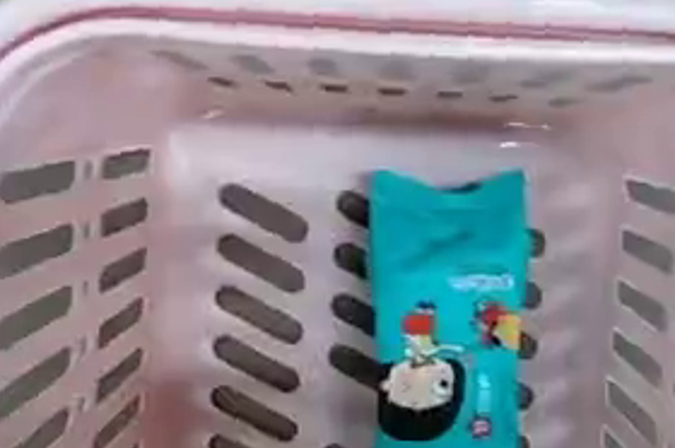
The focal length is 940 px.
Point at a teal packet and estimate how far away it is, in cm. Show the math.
Pixel: (449, 249)
Opposite edges: (388, 366), (518, 369)
Apparent span = sqrt((518 - 388)^2 + (369 - 366)^2) = 130 px
Real span: about 4.1 cm
Distance from the camera = focal length * real span / apparent span = 940 * 4.1 / 130 = 29.6 cm
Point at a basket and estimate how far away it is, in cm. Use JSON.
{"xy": [128, 364], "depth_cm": 30.3}
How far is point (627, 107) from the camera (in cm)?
25.6
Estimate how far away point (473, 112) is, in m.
0.31
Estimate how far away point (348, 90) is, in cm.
29.1
